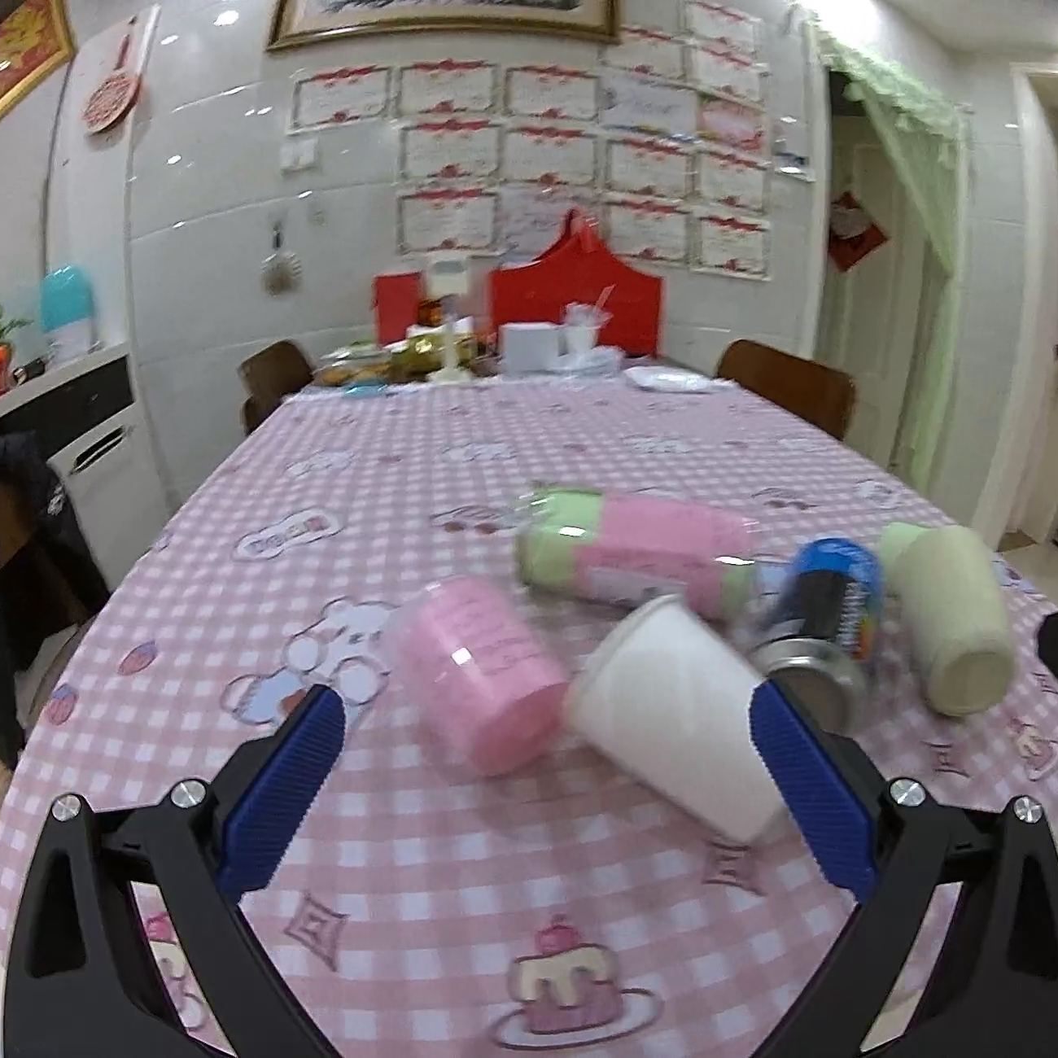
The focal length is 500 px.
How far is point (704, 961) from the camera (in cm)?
12.5
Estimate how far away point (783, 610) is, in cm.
21.8
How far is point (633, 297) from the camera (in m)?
1.084
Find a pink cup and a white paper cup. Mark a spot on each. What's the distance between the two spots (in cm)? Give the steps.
Pink cup: pixel (488, 684), depth ≈ 17.9 cm
White paper cup: pixel (660, 699), depth ≈ 17.0 cm
Gap in the image plane ≈ 6.2 cm
Depth gap = 17.9 − 17.0 = 0.9 cm
Distance = √(gap in the image plane² + depth gap²) = √(6.2² + 0.9²) = 6.3 cm
